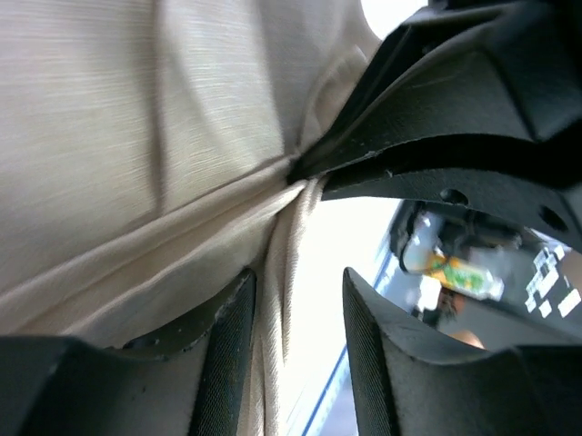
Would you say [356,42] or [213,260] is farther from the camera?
[356,42]

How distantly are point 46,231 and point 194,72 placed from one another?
61 mm

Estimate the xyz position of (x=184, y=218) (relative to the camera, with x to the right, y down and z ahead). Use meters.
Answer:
(-0.038, 0.000, 0.120)

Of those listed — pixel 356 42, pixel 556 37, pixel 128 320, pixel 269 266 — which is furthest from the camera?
pixel 356 42

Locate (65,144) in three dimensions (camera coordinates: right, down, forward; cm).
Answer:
(-5.5, -1.8, 8.4)

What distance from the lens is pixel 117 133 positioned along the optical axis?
0.093 metres

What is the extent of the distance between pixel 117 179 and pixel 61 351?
0.234 feet

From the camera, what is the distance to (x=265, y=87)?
0.460ft

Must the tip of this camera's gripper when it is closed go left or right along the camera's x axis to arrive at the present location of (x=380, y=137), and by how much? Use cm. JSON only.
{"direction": "right", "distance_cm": 2.9}

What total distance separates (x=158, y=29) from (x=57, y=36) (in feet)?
0.087

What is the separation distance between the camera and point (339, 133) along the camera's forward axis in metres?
0.136

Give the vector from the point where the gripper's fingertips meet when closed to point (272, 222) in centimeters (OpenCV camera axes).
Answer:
(-0.9, -1.7, 1.0)

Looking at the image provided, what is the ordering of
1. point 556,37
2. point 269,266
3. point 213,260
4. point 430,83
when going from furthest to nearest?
point 269,266
point 213,260
point 430,83
point 556,37

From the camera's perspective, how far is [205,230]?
0.427ft

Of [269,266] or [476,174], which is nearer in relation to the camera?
[476,174]

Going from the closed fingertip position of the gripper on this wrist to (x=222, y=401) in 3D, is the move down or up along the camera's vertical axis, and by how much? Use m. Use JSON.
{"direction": "down", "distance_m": 0.030}

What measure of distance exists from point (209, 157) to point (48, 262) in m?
0.058

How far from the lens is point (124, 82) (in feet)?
0.297

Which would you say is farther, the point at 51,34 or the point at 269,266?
the point at 269,266

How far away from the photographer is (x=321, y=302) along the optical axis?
0.279 metres

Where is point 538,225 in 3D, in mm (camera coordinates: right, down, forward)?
(63, 2, 91)

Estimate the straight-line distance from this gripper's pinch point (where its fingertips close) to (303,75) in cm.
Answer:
8.5

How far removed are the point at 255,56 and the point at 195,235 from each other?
2.71 inches

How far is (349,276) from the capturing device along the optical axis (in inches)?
4.94

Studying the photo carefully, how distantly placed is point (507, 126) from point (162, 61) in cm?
8.8

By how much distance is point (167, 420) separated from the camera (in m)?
0.062

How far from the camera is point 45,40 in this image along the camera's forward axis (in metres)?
0.073
